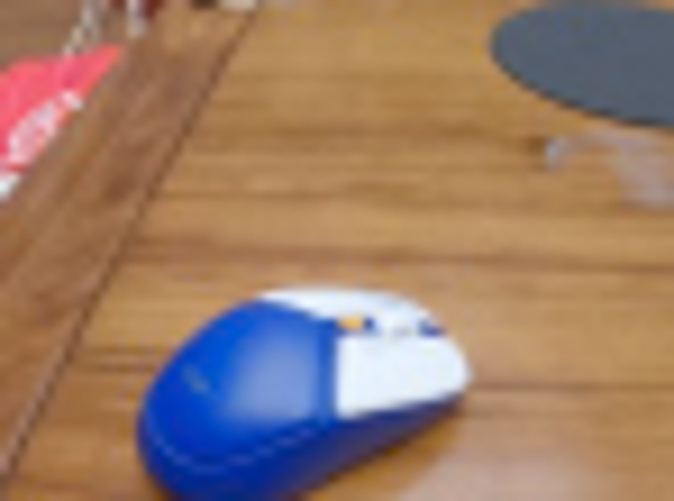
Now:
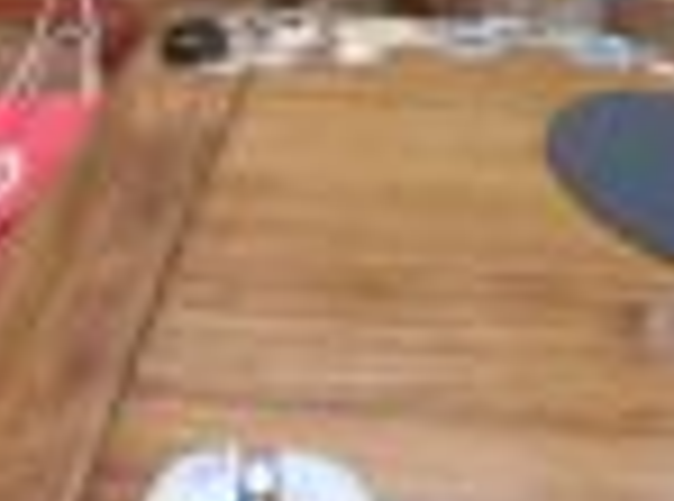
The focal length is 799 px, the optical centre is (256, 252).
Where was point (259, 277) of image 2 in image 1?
[252, 134]
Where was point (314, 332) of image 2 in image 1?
[288, 162]
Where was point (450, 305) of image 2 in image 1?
[392, 142]
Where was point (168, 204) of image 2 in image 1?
[188, 95]
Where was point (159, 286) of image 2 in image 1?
[178, 143]
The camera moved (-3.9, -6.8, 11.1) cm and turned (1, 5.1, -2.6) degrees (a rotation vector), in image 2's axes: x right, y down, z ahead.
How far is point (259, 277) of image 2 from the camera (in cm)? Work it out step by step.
Match in image 1: (252, 134)
Lens distortion: small
With the camera's turn undone = (252, 134) rotated by (-1, -5.1, 2.6) degrees = (186, 146)
Shift in y = 146 − 277 = -131 px
Pixels from centre = 146 − 252 = -106 px
Depth = (focal length × move down − pixels from centre × move ahead) ÷ shift = (799 × (-6.8) − (-106) × 11.1) ÷ (-131) = (-5433.2 − (-1176.6)) ÷ (-131) = -4256.6 ÷ (-131) = 32.5 cm
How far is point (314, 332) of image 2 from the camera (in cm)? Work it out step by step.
Match in image 1: (288, 162)
Lens distortion: small
With the camera's turn undone = (288, 162) rotated by (-1, -5.1, 2.6) degrees = (221, 176)
Shift in y = 176 − 332 = -156 px
Pixels from centre = 176 − 252 = -76 px
Depth = (focal length × move down − pixels from centre × move ahead) ÷ shift = (799 × (-6.8) − (-76) × 11.1) ÷ (-156) = (-5433.2 − (-843.6)) ÷ (-156) = -4589.6 ÷ (-156) = 29.4 cm
